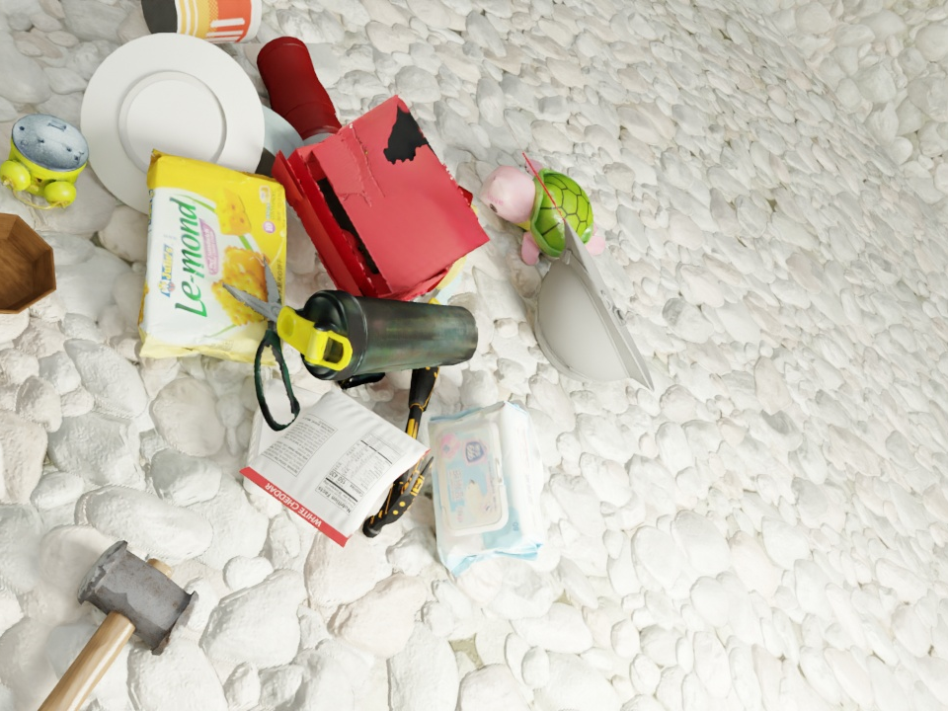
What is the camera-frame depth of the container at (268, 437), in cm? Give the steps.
Opposite edges: (315, 391), (253, 504)
Physical size parallel to the image plane ≈ 13.6 cm
Size in pixels = √((315 - 253)² + (504 - 391)²) = 129 px
Focal length ≈ 910 px
Depth = focal length × physical size / size in pixels = 910 × 13.6 / 129 = 95.9 cm
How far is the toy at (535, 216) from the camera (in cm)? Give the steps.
Opposite edges: (525, 154), (593, 255)
Physical size parallel to the image plane ≈ 18.7 cm
Size in pixels = √((593 - 525)² + (255 - 154)²) = 122 px
Depth = focal length × physical size / size in pixels = 910 × 18.7 / 122 = 139.5 cm
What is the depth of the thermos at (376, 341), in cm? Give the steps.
Opposite edges: (303, 356), (477, 332)
Physical size parallel to the image plane ≈ 19.0 cm
Size in pixels = √((477 - 303)² + (356 - 332)²) = 176 px
Depth = focal length × physical size / size in pixels = 910 × 19.0 / 176 = 98.2 cm
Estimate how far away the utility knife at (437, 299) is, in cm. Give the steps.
Opposite edges: (453, 264), (452, 365)
Physical size parallel to the image plane ≈ 13.3 cm
Size in pixels = √((453 - 452)² + (365 - 264)²) = 101 px
Depth = focal length × physical size / size in pixels = 910 × 13.3 / 101 = 119.8 cm
